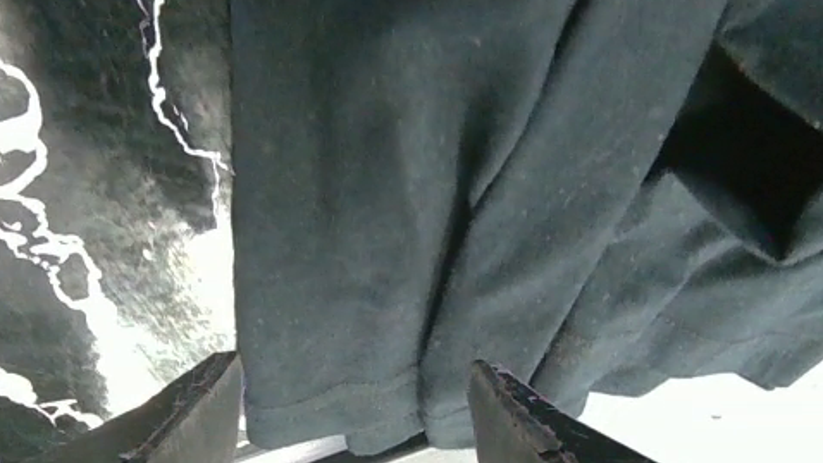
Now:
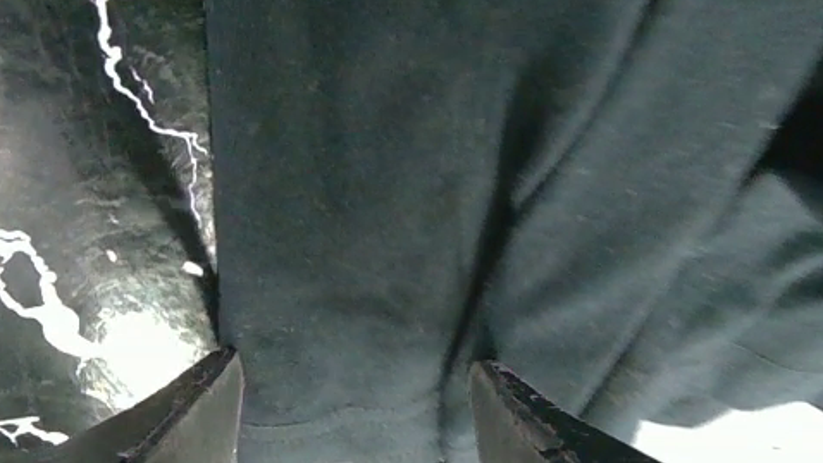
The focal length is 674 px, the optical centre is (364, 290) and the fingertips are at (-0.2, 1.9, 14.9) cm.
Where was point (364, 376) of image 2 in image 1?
[354, 354]
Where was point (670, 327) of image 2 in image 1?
[602, 301]
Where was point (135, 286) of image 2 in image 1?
[164, 280]
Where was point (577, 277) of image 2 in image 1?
[523, 261]
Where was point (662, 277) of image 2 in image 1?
[592, 259]
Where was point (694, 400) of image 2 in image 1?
[635, 370]
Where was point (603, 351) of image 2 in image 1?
[548, 322]
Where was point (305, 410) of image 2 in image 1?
[305, 389]
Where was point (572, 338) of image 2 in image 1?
[523, 311]
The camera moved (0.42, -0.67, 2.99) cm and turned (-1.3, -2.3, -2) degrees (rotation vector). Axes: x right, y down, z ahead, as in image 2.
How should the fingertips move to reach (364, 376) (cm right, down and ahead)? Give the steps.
In image 1: (354, 354)
Lens distortion: small
Corrected for the turn = (354, 354) rotated by (1.3, 2.3, 2) degrees = (379, 339)
Parallax in y = 339 - 376 = -37 px
Pixels from centre = 339 - 290 = 49 px
Depth = (focal length * move down - pixels from centre * move ahead) / parallax = (674 * (-0.67) - 49 * 2.99) / (-37) = (-451.58 - 146.51) / (-37) = -598.09 / (-37) = 16.2 cm
Right of the camera = (x - centre x) * depth / focal length = (364 - 364) * 16.2 / 674 = 0.0 cm
Down from the camera = (y - centre y) * depth / focal length = (376 - 290) * 16.2 / 674 = 2.1 cm
Offset = (right, down, depth) - fingertips = (0.0, 2.1, 16.2) - (-0.2, 1.9, 14.9) = (0.2, 0.2, 1.3) cm
Between the fingers? maybe
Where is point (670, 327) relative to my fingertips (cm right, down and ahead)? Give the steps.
In image 1: (602, 301)
Lens distortion: small
Corrected for the turn = (602, 301) rotated by (1.3, 2.3, 2) degrees = (633, 295)
Parallax in x = 633 - 670 = -37 px
Pixels from centre = 633 - 364 = 269 px
Depth = (focal length * move right - pixels from centre * move ahead) / parallax = (674 * 0.42 - 269 * 2.99) / (-37) = (283.08 - 804.31) / (-37) = -521.23 / (-37) = 14.1 cm
Right of the camera = (x - centre x) * depth / focal length = (670 - 364) * 14.1 / 674 = 6.4 cm
Down from the camera = (y - centre y) * depth / focal length = (327 - 290) * 14.1 / 674 = 0.8 cm
Offset = (right, down, depth) - fingertips = (6.4, 0.8, 14.1) - (-0.2, 1.9, 14.9) = (6.6, -1.1, -0.8) cm
Between the fingers? no
